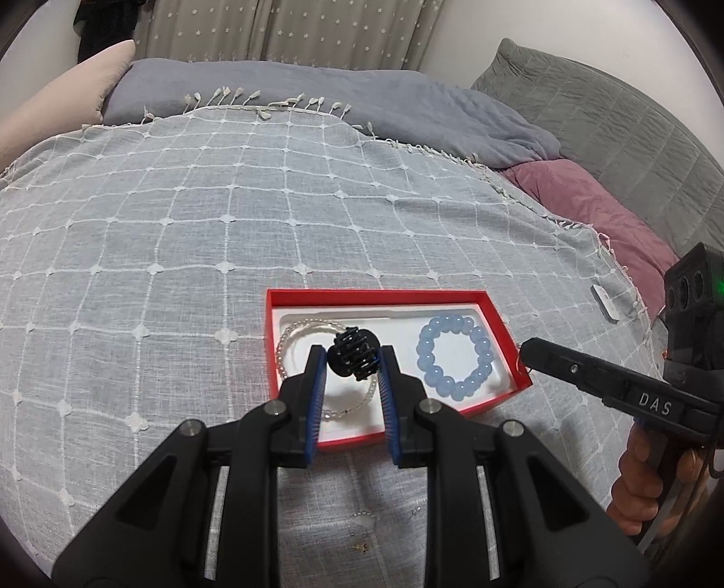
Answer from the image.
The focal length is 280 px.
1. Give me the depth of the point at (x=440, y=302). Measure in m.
0.209
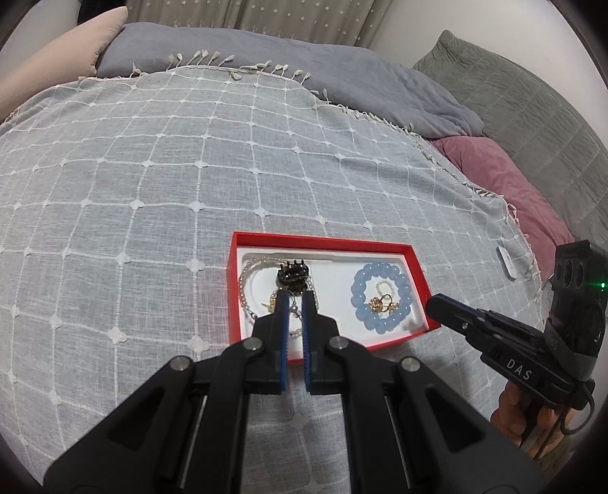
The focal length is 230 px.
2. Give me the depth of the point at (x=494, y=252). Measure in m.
0.419
